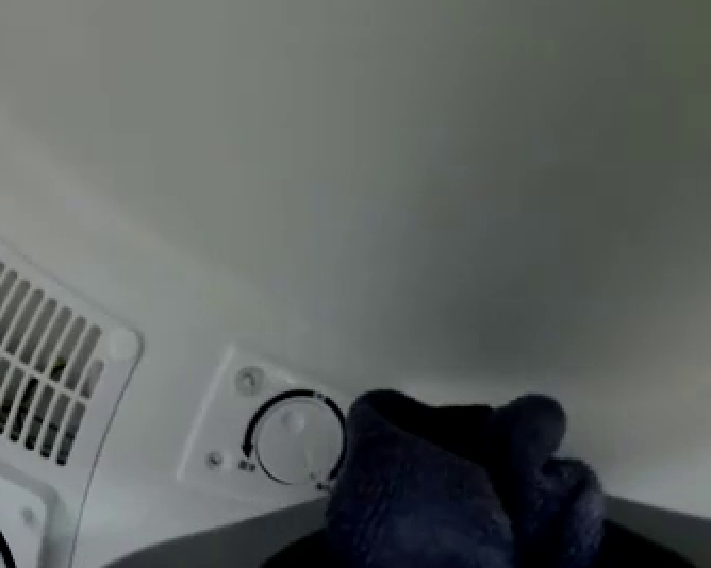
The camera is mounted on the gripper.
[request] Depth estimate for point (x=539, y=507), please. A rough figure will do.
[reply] 2 in.
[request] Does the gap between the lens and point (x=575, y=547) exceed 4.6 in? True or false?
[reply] False.
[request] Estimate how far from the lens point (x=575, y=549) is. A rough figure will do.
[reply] 2 in.
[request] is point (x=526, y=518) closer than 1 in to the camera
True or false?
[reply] False.
